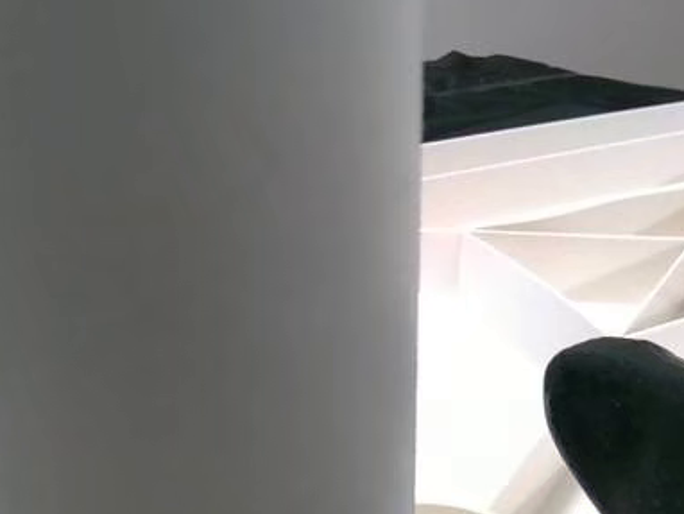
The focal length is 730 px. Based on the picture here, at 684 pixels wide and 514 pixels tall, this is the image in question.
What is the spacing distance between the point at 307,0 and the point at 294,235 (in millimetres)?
17

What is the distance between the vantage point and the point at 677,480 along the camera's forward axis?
0.075 m

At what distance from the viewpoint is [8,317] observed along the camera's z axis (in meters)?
0.054

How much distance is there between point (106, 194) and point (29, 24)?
0.012 meters

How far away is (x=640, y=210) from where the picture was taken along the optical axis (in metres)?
0.447

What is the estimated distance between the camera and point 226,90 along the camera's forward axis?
2.04 inches

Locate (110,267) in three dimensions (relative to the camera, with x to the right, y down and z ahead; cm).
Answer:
(-1.8, 0.1, 5.4)

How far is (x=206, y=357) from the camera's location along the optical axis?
0.058 metres

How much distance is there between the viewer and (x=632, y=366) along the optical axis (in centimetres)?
8.8

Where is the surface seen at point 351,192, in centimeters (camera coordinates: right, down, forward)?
(0.1, -0.5, 5.9)

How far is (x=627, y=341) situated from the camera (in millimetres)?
93

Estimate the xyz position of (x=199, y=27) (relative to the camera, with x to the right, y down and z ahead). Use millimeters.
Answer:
(-10, -16, 50)

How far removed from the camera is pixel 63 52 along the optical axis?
0.159ft

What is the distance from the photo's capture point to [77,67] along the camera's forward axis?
0.049 metres

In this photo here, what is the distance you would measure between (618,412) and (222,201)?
0.188ft
